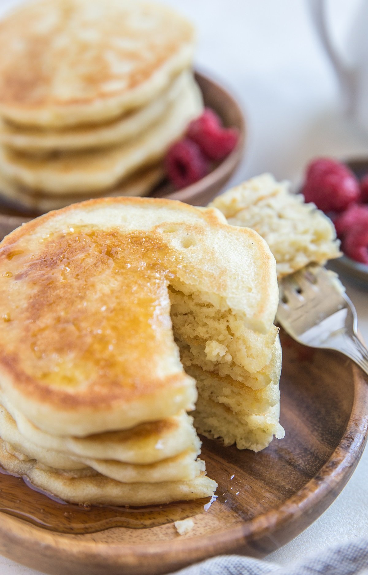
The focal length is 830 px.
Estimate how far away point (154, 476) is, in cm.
21.8
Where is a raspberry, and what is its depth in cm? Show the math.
Position in the image: (331, 185)
Endpoints: (306, 169), (356, 201)
Span in the image = √((356 − 306)² + (201 − 169)²) = 59 px
Real span ≈ 2.3 cm
Distance = focal length × real span ÷ span in the image = 830 × 2.3 ÷ 59 = 32.4 cm
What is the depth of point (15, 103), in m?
0.33
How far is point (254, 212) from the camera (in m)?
0.28
